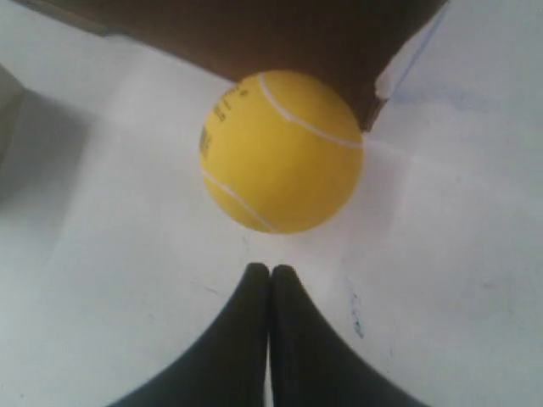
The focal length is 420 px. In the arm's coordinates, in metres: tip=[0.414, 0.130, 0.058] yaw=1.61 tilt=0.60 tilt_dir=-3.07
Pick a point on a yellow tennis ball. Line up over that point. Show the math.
Yellow tennis ball: at (282, 154)
Spot straight below the gripper: (268, 294)
Gap right in the image ≈ 0.003 m
Gap up in the image ≈ 0.041 m
Image right, in the arm's axes = (cos(yaw), sin(yaw)) = (cos(1.61), sin(1.61)) = (-0.039, 0.999)
Image up, in the arm's axes = (-sin(yaw), cos(yaw)) = (-0.999, -0.039)
Move = gap right × image right + gap up × image up = 0.003 × (-0.039, 0.999) + 0.041 × (-0.999, -0.039) = (-0.041, 0.001) m
Target = tip + move = (0.414, 0.130) + (-0.041, 0.001) = (0.373, 0.131) m
Distance to move = √((-0.041)² + 0.001²) = 0.041 m
Lined up before the move (within 0.02 m)? 0.041 ≥ 0.02, so no
